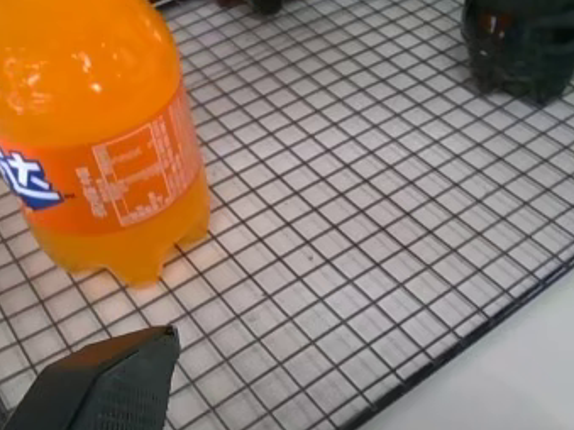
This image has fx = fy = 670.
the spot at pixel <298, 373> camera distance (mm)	207
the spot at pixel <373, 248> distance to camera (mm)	241
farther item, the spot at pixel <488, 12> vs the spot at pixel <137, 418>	spot at pixel <488, 12>
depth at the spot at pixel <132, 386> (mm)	86
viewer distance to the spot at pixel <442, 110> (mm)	292
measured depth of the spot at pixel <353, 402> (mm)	196
